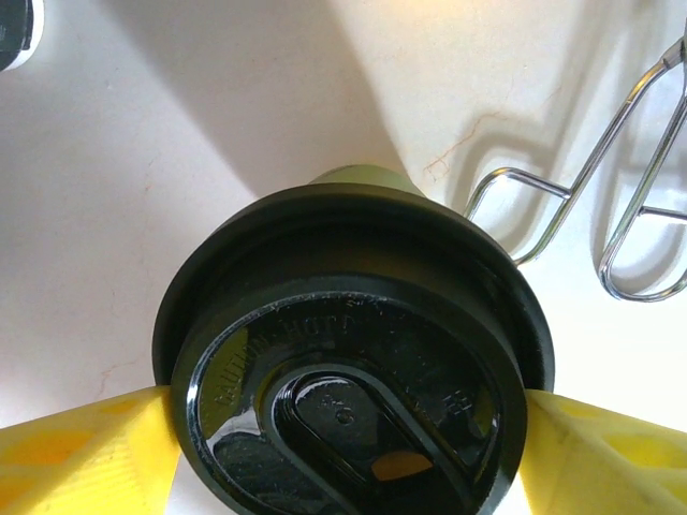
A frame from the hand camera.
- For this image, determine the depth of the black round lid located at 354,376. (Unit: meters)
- about 0.081 meters
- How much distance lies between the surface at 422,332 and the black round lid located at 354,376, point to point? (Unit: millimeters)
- about 16 millimeters
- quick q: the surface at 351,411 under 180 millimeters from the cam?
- yes
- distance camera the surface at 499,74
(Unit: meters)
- about 0.166 meters
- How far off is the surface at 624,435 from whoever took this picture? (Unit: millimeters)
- about 71 millimeters
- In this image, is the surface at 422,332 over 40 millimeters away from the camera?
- yes
